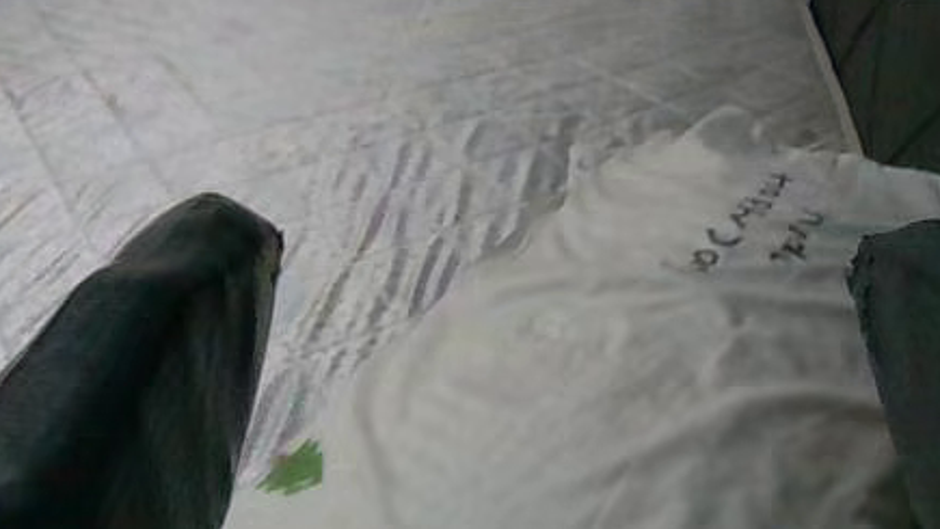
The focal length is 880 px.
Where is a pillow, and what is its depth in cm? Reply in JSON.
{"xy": [603, 504], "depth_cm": 41.1}
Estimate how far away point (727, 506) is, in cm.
41.0
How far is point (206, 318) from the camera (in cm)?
7.8
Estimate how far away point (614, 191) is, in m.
0.652
